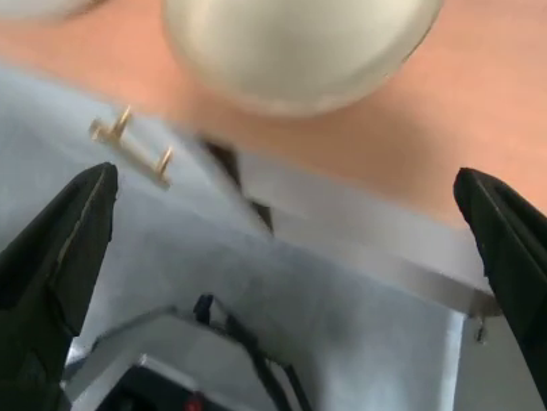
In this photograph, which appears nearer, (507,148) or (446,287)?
(507,148)

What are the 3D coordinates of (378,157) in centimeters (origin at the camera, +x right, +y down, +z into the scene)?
(5.0, -2.3, 21.2)

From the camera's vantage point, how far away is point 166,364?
73.8cm

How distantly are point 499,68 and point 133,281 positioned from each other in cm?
94.6

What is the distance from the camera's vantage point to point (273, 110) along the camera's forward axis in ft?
0.72

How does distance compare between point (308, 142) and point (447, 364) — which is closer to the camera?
point (308, 142)

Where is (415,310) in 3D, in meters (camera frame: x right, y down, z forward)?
(0.285, 0.211, 0.915)

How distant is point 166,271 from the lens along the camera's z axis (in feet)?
3.33

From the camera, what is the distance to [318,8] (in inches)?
9.52

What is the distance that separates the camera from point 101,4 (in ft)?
0.86

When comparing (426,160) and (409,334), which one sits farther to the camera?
(409,334)

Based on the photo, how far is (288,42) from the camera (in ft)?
0.78

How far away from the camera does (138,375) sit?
2.389ft

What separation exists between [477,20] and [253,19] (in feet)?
0.39

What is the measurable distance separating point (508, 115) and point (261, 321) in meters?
0.81

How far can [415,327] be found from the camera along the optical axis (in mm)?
906

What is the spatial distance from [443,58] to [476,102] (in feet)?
0.09

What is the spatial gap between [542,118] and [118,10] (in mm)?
237

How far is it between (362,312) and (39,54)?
0.81 meters

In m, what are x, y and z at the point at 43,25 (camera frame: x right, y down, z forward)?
(-0.141, -0.111, 0.261)

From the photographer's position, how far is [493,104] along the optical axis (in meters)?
0.21
